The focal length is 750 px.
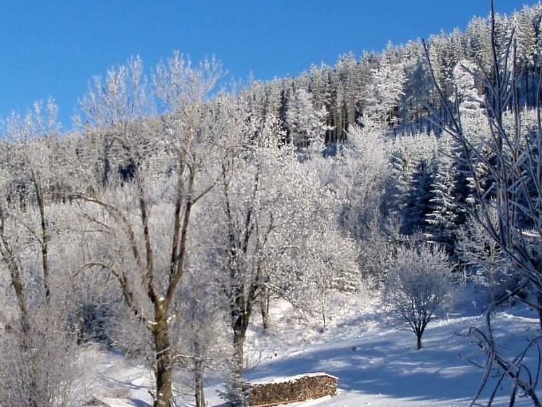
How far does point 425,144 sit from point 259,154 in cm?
4485

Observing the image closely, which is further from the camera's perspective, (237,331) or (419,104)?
(237,331)

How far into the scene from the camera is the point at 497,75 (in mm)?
4722

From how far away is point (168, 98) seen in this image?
88.8 ft

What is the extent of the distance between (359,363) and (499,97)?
3567 cm

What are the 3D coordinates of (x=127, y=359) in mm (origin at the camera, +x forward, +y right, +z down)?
(40253, -7888, 8545)

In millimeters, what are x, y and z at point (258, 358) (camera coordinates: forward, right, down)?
(42219, -752, 8766)

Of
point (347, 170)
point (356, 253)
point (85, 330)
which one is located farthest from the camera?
point (347, 170)

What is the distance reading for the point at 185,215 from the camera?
26.7 m

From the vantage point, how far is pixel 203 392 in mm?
34719

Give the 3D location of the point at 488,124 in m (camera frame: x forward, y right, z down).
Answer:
(4.77, 1.28, -0.46)

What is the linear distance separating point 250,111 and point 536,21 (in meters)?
26.2

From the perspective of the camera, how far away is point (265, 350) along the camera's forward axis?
150 ft

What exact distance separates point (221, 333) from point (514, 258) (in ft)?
99.1

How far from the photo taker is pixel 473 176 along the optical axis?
15.2 ft

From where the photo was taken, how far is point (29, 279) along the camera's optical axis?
36.2 meters

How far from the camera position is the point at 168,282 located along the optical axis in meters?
33.2

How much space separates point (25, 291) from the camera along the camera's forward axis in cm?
2994

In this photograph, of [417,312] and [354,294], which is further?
[354,294]

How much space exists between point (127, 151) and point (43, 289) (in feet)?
22.0

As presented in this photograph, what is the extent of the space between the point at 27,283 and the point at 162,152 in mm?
12259

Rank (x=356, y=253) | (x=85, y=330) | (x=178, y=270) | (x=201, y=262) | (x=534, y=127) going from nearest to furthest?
(x=534, y=127), (x=178, y=270), (x=201, y=262), (x=85, y=330), (x=356, y=253)

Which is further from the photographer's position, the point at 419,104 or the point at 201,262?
the point at 201,262
